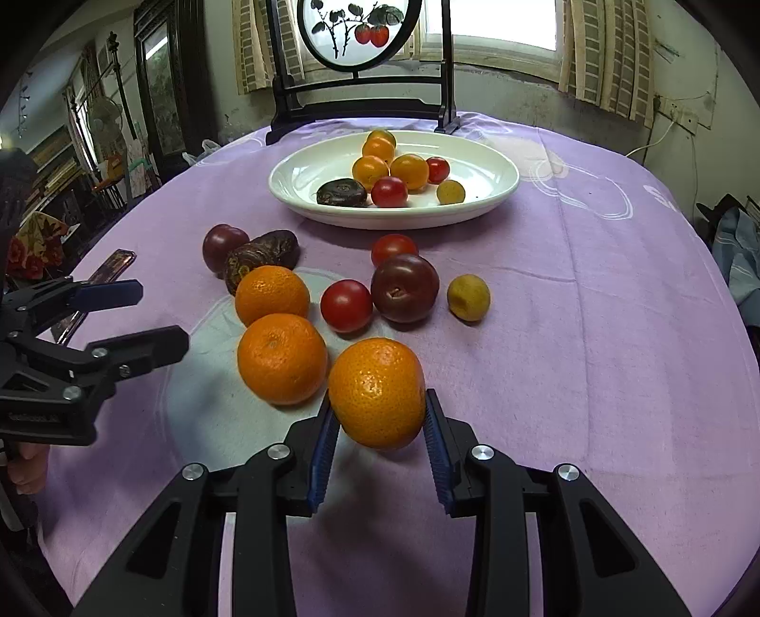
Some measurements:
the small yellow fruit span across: 2.6 cm.
